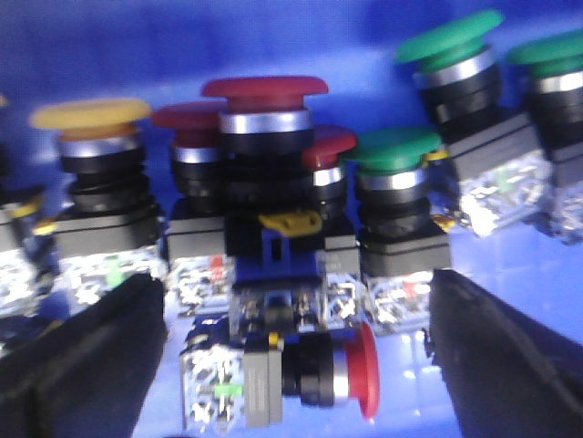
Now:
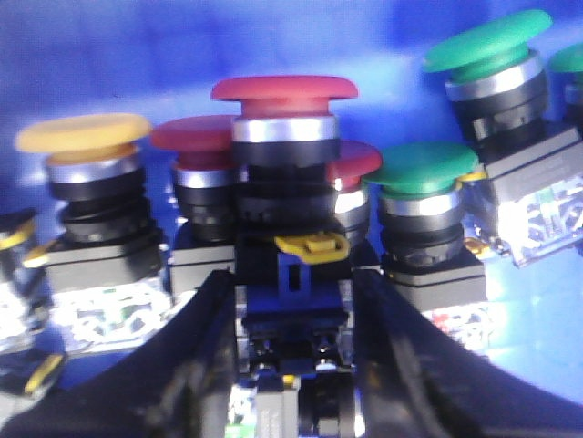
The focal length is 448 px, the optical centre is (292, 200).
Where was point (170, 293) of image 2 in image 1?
[167, 260]
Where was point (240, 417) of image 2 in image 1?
[229, 376]
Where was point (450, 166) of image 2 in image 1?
[416, 146]
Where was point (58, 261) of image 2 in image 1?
[66, 229]
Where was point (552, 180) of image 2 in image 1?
[506, 159]
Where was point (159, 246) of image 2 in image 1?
[157, 218]
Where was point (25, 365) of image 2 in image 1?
[30, 330]
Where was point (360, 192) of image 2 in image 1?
[337, 169]
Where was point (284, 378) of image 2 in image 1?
[269, 339]
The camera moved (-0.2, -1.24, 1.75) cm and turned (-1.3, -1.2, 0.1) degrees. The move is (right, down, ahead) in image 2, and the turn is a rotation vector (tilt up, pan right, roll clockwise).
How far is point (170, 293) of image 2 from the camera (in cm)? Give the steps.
In image 1: (167, 260)
Lens distortion: small
With the camera's turn undone = (167, 260) rotated by (1.3, 1.2, -0.1) degrees = (177, 250)
Parallax in y = 250 − 293 = -43 px
Pixels from centre = 250 − 200 = 50 px
Depth = (focal length × move down − pixels from centre × move ahead) / parallax = (448 × (-1.24) − 50 × 1.75) / (-43) = (-555.52 − 87.5) / (-43) = -643.02 / (-43) = 15.0 cm
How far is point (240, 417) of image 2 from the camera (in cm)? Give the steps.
In image 1: (229, 376)
Lens distortion: small
With the camera's turn undone = (229, 376) rotated by (1.3, 1.2, -0.1) degrees = (239, 364)
Parallax in y = 364 − 417 = -53 px
Pixels from centre = 364 − 200 = 164 px
Depth = (focal length × move down − pixels from centre × move ahead) / parallax = (448 × (-1.24) − 164 × 1.75) / (-53) = (-555.52 − 287) / (-53) = -842.52 / (-53) = 15.9 cm
